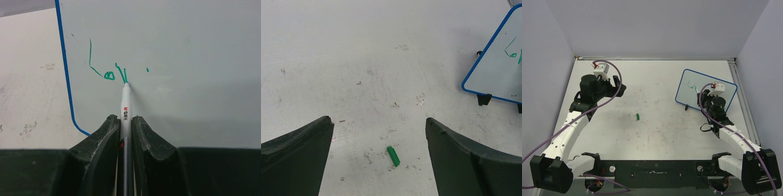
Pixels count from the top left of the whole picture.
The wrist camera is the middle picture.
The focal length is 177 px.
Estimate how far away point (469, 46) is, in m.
0.534
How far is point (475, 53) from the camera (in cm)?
53.4
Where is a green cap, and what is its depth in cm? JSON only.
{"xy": [393, 156], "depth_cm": 36.3}
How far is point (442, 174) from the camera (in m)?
0.103
